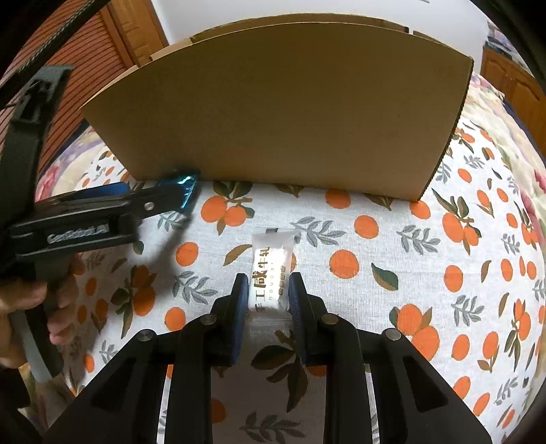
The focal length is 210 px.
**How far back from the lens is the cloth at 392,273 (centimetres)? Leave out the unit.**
11.9

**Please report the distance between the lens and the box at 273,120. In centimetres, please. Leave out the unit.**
11.5

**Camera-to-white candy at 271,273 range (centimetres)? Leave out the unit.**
12.5

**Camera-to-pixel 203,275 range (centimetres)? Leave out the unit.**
14.5

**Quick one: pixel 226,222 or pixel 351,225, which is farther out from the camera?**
pixel 226,222

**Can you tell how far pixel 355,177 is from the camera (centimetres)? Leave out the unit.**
14.1

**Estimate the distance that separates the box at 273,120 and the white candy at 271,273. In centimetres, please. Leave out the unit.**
9.3

